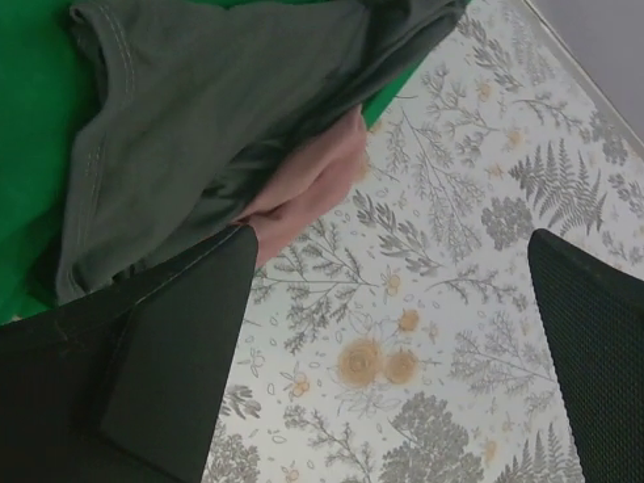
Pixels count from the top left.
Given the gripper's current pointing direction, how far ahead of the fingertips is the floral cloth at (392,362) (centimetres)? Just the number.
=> 7.5
